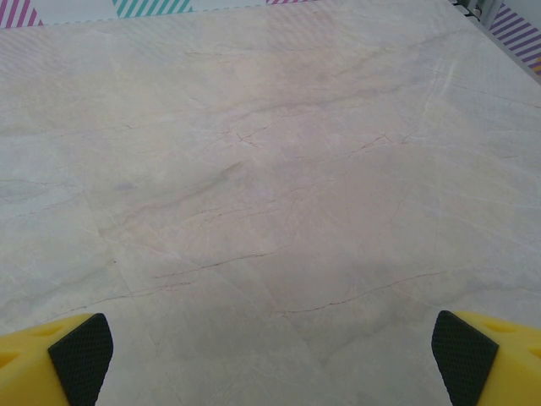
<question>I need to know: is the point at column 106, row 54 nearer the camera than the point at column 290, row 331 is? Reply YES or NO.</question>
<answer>NO.</answer>
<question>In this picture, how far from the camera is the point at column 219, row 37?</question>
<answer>Roughly 329 mm from the viewpoint.</answer>
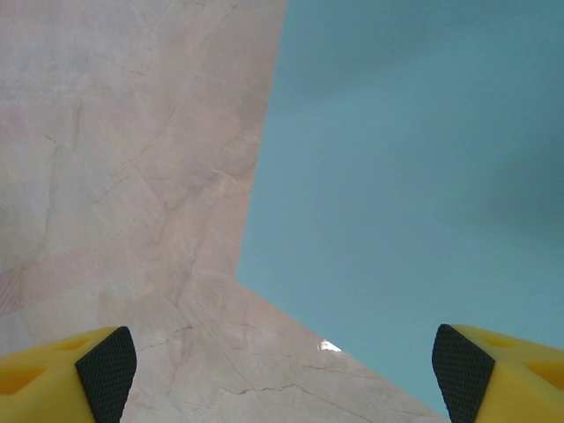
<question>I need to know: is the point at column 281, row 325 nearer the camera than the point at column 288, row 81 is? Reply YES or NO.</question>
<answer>NO.</answer>
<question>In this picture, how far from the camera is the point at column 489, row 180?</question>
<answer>Roughly 112 mm from the viewpoint.</answer>
